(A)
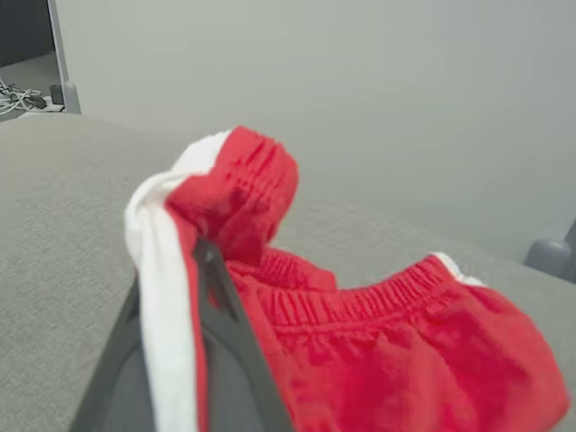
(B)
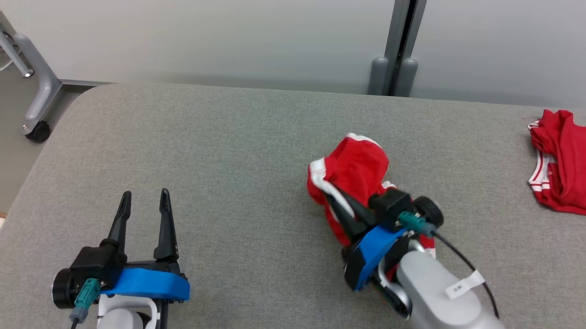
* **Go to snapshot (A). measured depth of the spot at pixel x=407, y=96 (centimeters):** 62
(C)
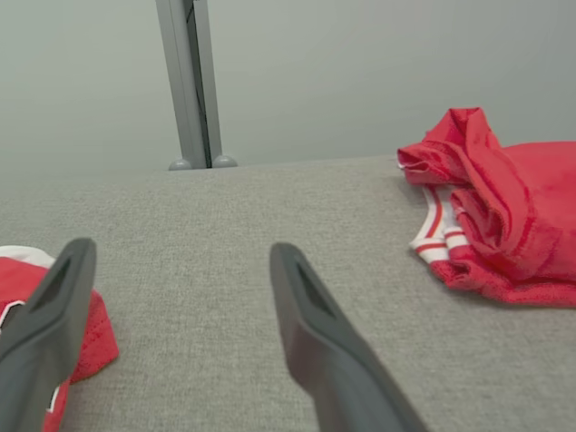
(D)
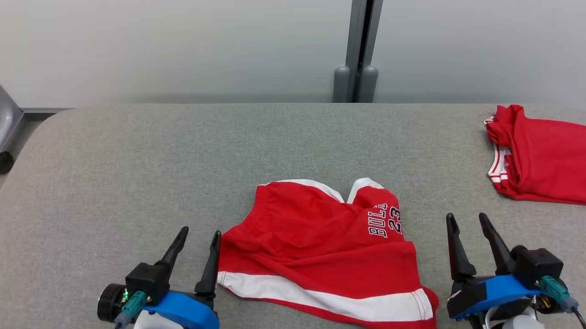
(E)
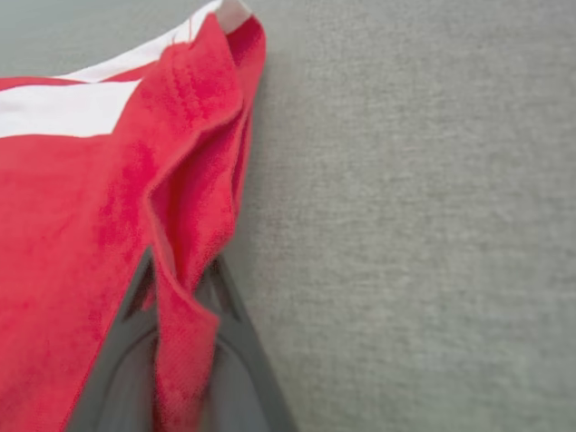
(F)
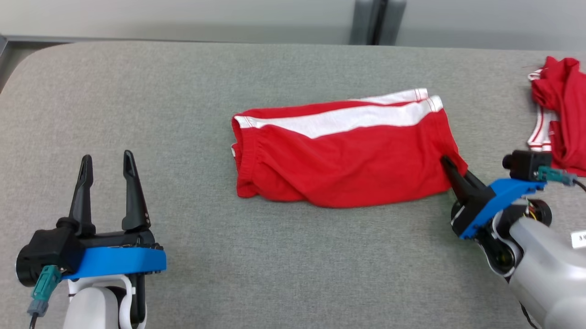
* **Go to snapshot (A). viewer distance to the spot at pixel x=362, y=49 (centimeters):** 63
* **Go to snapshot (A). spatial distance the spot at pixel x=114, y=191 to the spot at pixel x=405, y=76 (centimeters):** 41
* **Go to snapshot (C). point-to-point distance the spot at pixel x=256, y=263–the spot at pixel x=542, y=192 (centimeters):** 16
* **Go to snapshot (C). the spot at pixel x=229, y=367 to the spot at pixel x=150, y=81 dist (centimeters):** 54
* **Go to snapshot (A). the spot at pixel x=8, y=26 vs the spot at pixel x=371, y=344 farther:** spot at pixel x=8, y=26
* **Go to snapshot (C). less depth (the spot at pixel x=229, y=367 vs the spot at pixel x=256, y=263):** spot at pixel x=229, y=367
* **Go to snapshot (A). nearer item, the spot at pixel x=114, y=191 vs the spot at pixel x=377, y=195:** spot at pixel x=114, y=191
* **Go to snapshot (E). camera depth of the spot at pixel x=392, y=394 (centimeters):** 10
